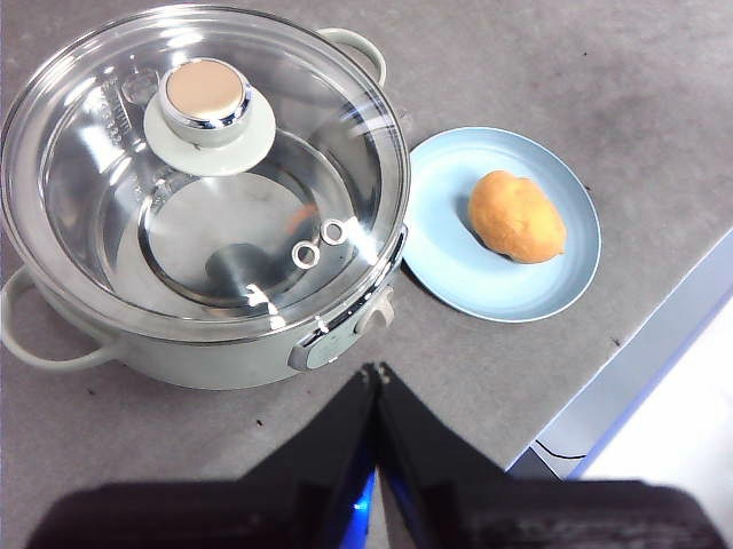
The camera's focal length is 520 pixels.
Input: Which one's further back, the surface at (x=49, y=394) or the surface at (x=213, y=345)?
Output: surface at (x=49, y=394)
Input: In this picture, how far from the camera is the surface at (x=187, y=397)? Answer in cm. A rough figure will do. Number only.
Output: 39
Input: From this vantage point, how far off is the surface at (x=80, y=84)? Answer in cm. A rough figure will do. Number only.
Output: 32
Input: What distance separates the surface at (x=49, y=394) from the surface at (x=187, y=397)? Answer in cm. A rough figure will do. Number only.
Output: 10
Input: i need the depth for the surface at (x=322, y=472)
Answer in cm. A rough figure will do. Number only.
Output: 8
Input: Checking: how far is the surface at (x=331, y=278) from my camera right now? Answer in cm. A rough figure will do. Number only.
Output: 32
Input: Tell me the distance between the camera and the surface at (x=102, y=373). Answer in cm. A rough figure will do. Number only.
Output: 39
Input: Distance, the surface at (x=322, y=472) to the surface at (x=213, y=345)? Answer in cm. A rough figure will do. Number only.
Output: 22
